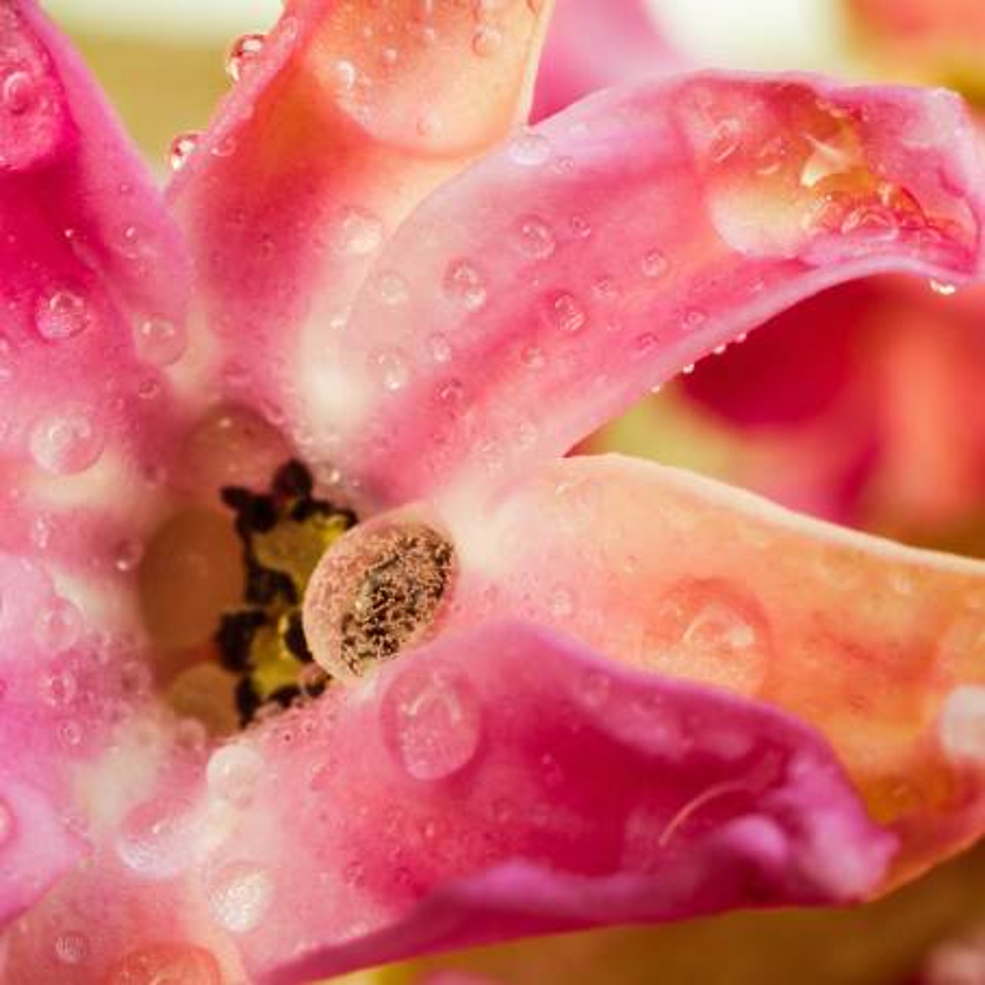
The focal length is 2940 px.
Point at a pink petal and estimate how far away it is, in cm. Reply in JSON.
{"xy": [534, 808], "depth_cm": 6.0}
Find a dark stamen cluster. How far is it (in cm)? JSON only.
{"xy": [276, 589], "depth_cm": 7.5}
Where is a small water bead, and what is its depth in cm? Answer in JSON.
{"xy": [432, 721], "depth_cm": 6.2}
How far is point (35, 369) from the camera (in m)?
0.067
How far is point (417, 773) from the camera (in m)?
0.062
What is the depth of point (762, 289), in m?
0.065
